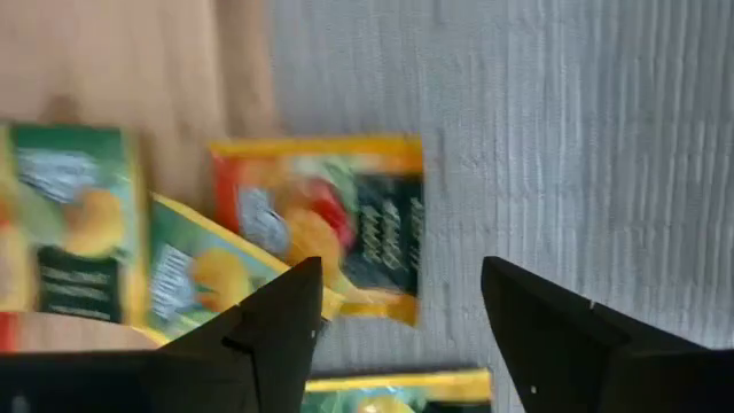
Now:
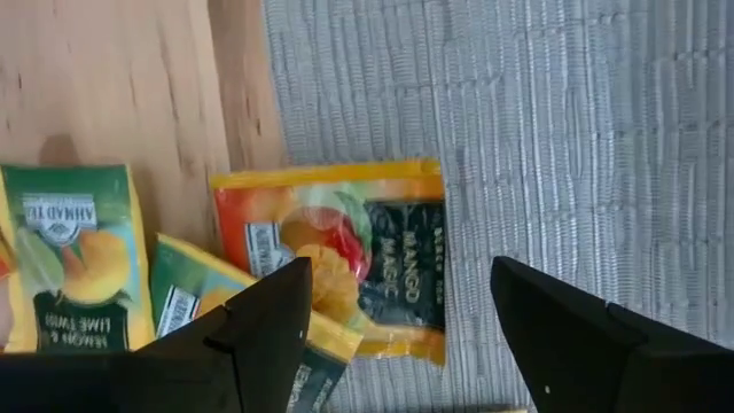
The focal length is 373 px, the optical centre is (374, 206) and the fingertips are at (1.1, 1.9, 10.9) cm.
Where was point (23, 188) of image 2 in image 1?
[28, 147]
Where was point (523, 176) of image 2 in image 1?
[496, 158]
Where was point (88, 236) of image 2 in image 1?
[89, 195]
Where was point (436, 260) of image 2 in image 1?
[414, 230]
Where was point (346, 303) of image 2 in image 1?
[330, 266]
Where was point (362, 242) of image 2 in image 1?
[348, 211]
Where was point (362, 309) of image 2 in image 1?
[345, 273]
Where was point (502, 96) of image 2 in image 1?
[482, 84]
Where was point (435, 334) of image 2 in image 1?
[409, 299]
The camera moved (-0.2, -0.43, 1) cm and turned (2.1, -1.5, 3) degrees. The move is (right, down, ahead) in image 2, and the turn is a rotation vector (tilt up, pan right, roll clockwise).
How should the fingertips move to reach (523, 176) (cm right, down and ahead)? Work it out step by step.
Match in image 1: (496, 158)
Lens distortion: small
With the camera's turn undone = (496, 158) rotated by (-2.1, 1.5, -3) degrees = (504, 165)
Shift in x = 504 - 523 = -19 px
Pixels from centre = 504 - 374 = 130 px
Depth = (focal length * move right - pixels from centre * move ahead) / shift = (373 * (-0.2) - 130 * 1) / (-19) = (-74.6 - 130) / (-19) = -204.6 / (-19) = 10.8 cm
Right of the camera = (x - centre x) * depth / focal length = (523 - 374) * 10.8 / 373 = 4.3 cm
Down from the camera = (y - centre y) * depth / focal length = (176 - 206) * 10.8 / 373 = -0.9 cm
Offset = (right, down, depth) - fingertips = (4.3, -0.9, 10.8) - (1.1, 1.9, 10.9) = (3.2, -2.8, -0.1) cm
Between the fingers? no
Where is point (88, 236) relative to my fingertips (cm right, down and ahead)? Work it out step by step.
Match in image 1: (89, 195)
Lens distortion: small
With the camera's turn undone = (89, 195) rotated by (-2.1, 1.5, -3) degrees = (104, 223)
Shift in x = 104 - 88 = 16 px
Pixels from centre = 104 - 374 = -270 px
Depth = (focal length * move right - pixels from centre * move ahead) / shift = (373 * (-0.2) - (-270) * 1) / 16 = (-74.6 - (-270)) / 16 = 195.4 / 16 = 12.2 cm
Right of the camera = (x - centre x) * depth / focal length = (88 - 374) * 12.2 / 373 = -9.4 cm
Down from the camera = (y - centre y) * depth / focal length = (236 - 206) * 12.2 / 373 = 1.0 cm
Offset = (right, down, depth) - fingertips = (-9.4, 1.0, 12.2) - (1.1, 1.9, 10.9) = (-10.5, -0.9, 1.3) cm
Between the fingers? no
